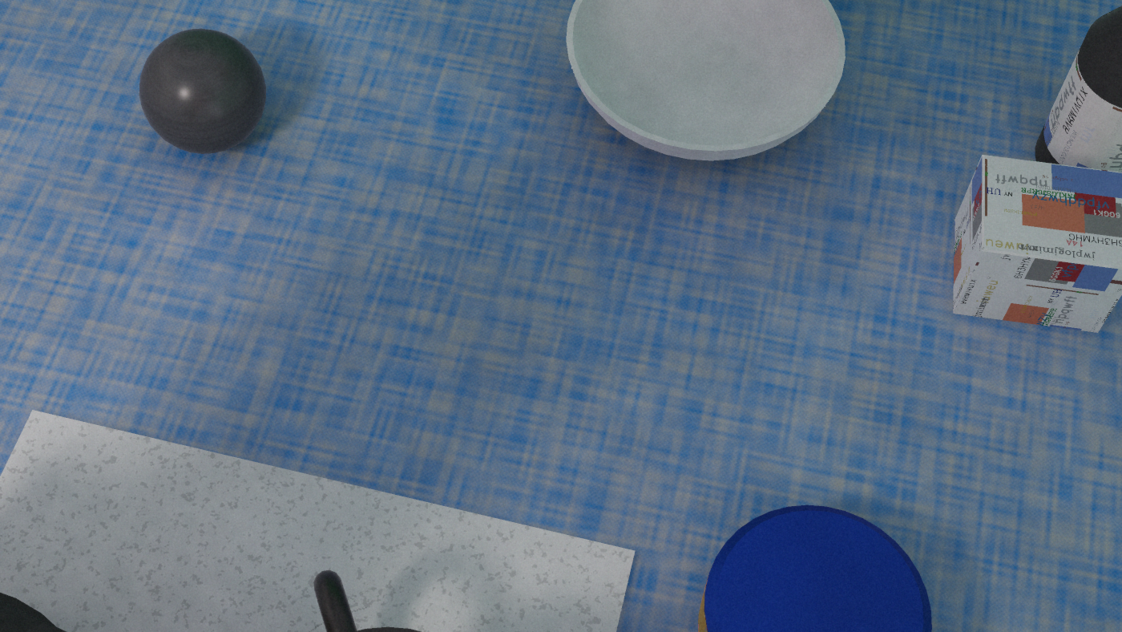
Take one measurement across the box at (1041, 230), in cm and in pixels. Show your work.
True span ~ 7.0 cm
Endpoints: (1029, 323), (1050, 163)
Apparent span = sqrt((1050 - 1029)**2 + (323 - 163)**2) = 161 px
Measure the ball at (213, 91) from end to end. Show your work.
True span ~ 5.5 cm
Endpoints: (139, 91), (265, 91)
Apparent span = 265 - 139 = 126 px
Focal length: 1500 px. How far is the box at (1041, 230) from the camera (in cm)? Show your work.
Distance from the camera = focal length * true span / apparent span = 1500 * 7.0 / 161 = 65.2 cm
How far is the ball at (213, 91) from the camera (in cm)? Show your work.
Distance from the camera = focal length * true span / apparent span = 1500 * 5.5 / 126 = 65.5 cm
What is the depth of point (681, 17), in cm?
74.6
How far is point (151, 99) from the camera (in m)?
0.668
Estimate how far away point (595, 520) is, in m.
0.612
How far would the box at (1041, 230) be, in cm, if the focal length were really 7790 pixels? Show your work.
Distance from the camera = focal length * true span / apparent span = 7790 * 7.0 / 161 = 338.7 cm
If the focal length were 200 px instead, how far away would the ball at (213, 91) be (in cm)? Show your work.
Distance from the camera = focal length * true span / apparent span = 200 * 5.5 / 126 = 8.7 cm
